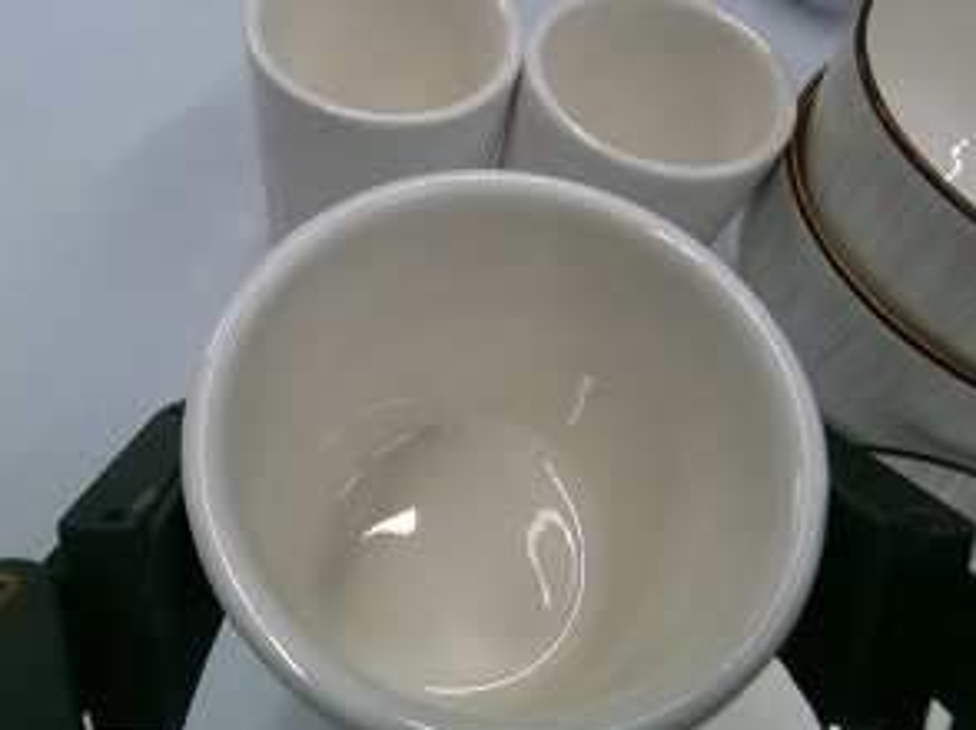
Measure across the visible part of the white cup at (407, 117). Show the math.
True size ≈ 5.6 cm
Endpoints: (257, 117), (502, 117)
Size in the image = 502 - 257 = 245 px
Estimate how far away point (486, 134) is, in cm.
16.5
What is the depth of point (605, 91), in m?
0.19
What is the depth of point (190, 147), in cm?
22.9
